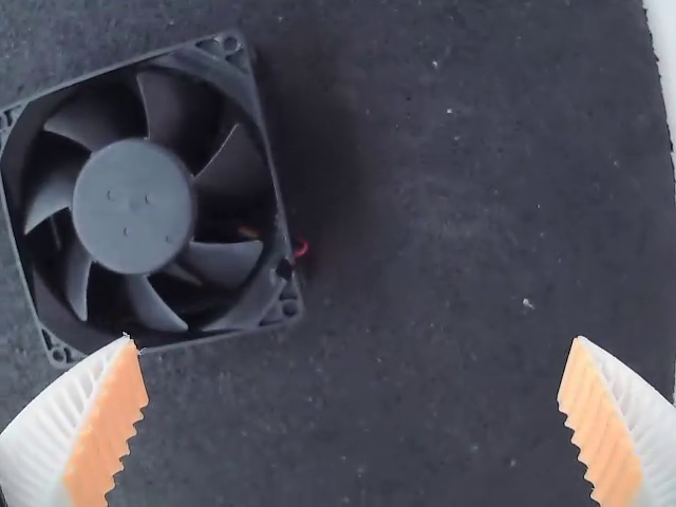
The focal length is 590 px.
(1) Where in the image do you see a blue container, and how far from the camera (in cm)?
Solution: Not in the image.
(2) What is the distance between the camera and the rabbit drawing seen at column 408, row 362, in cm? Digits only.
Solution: Not in this picture.
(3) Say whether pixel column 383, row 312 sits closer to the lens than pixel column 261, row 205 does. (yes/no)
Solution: No.
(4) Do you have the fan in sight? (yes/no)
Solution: Yes.
